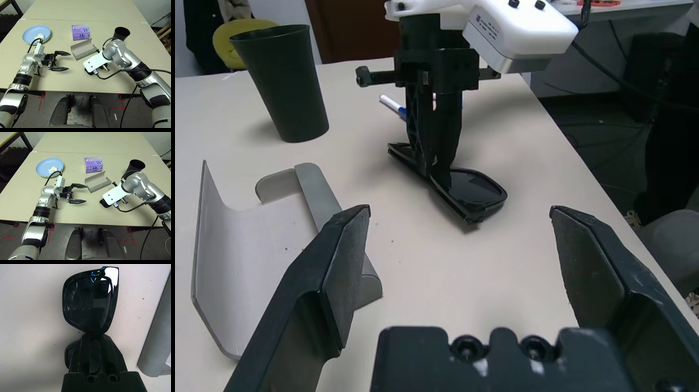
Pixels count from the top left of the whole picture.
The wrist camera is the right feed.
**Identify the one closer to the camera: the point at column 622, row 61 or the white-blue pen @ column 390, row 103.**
The white-blue pen @ column 390, row 103, it seems.

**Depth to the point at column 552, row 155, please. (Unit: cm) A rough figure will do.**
I'd say 31 centimetres.

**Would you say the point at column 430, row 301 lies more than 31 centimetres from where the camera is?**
No.

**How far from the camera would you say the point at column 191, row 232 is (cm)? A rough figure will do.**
The point at column 191, row 232 sits about 26 centimetres away.

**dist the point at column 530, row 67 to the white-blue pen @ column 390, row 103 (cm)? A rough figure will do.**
roughly 31 centimetres

